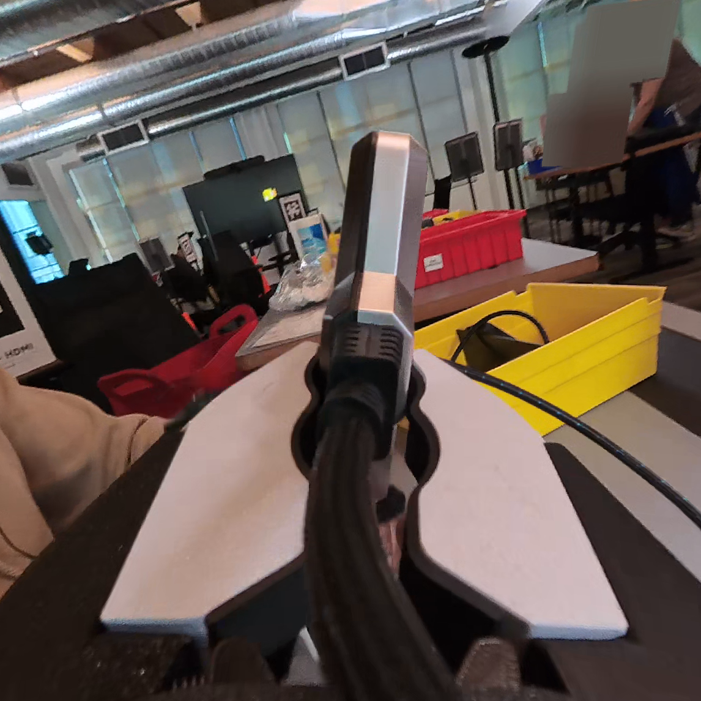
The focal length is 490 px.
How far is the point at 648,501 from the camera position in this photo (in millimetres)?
377

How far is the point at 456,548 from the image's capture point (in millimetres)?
70

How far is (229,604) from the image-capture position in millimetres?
62

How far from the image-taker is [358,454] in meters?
0.081

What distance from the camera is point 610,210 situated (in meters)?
3.687

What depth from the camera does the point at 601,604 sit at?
0.203ft

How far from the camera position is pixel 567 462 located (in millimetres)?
87

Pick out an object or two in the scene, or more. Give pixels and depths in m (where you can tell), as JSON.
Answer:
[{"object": "yellow plastic bin", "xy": [601, 343], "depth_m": 0.510}, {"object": "slim dark-and-silver HDMI switch box", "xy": [382, 241], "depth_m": 0.105}, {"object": "thick black ribbed cable plug", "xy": [363, 349]}]

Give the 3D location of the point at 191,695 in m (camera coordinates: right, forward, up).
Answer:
(-0.017, 0.050, -0.037)

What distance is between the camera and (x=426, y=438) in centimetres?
9.4
